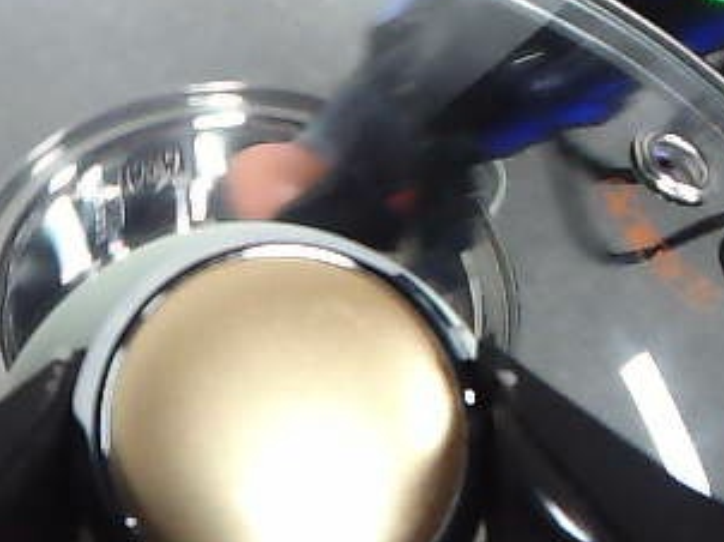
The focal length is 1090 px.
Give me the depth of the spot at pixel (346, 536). 10.8 cm
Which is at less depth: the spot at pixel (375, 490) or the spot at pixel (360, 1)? the spot at pixel (375, 490)
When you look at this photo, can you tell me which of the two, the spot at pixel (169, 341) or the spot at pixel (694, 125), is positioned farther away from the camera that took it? the spot at pixel (694, 125)
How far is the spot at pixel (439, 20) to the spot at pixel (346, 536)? 13.0 cm
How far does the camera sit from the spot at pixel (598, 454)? 10.4 cm
